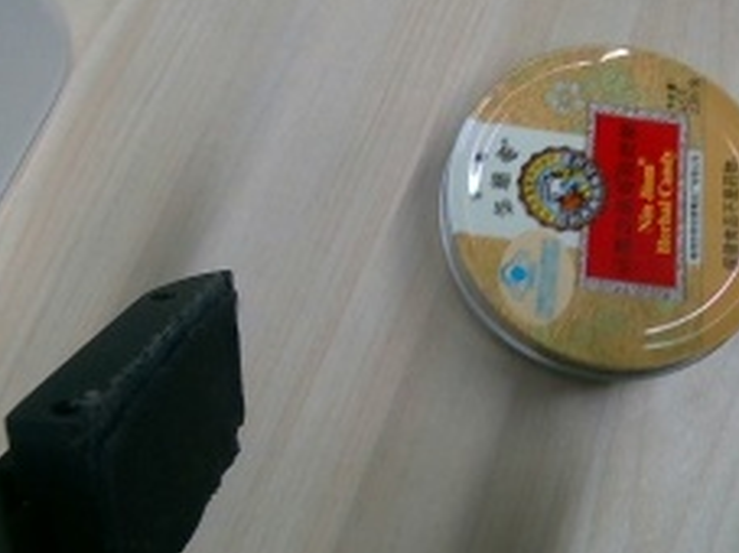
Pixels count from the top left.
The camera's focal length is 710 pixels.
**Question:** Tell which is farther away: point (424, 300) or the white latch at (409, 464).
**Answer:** I can't answer that: there isn't a white latch in the photo.

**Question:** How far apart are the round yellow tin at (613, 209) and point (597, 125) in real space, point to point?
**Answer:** ~1.9 cm

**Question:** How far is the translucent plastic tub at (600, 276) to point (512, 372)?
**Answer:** I don't see any translucent plastic tub in this image.

